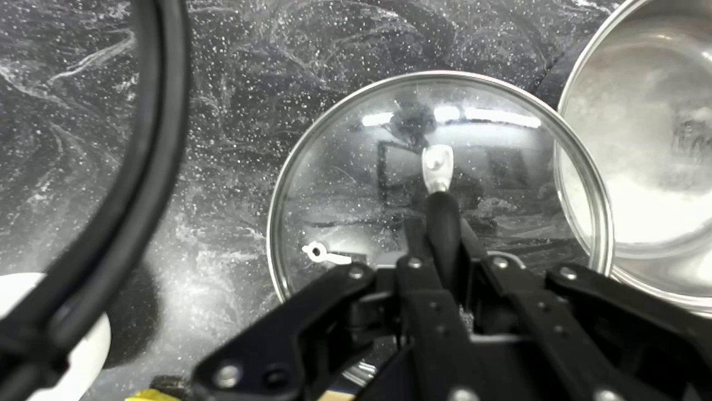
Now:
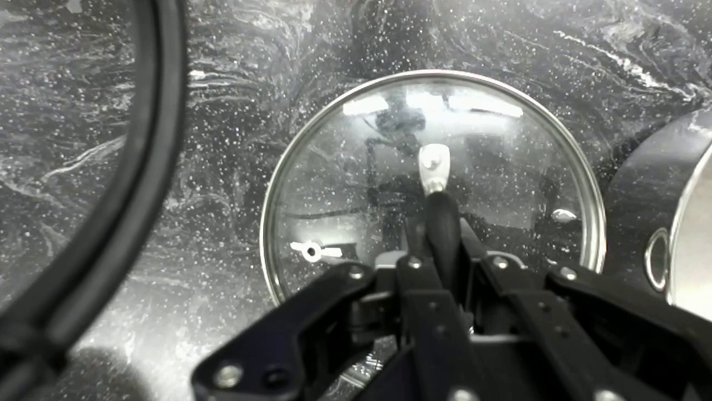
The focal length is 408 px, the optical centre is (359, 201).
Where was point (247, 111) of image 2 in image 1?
[232, 21]
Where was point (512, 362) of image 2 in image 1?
on the gripper
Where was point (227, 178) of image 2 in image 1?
[215, 83]
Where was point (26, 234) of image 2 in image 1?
[37, 132]
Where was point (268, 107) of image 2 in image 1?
[250, 18]
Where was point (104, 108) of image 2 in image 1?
[101, 16]
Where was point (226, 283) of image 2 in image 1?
[216, 176]
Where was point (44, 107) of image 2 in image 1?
[45, 14]
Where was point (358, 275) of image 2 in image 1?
on the gripper
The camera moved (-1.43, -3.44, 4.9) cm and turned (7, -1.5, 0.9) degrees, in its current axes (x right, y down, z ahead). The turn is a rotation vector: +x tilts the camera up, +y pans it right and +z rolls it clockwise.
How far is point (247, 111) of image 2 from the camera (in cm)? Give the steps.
Match in image 1: (232, 21)
Lens distortion: small
With the camera's turn undone = (232, 21) rotated by (-7, 1.5, -0.9) degrees = (247, 81)
Parallax in y = 81 - 111 = -30 px
Pixels from centre = 81 - 201 = -120 px
Depth = (focal length × move down - pixels from centre × move ahead) / parallax = (408 × (-3.44) - (-120) × 4.9) / (-30) = (-1403.52 - (-588)) / (-30) = -815.52 / (-30) = 27.2 cm
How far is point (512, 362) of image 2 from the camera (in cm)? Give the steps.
Match in image 1: it moves with the camera, so can't triangulate
Estimated depth ≈ 8.9 cm
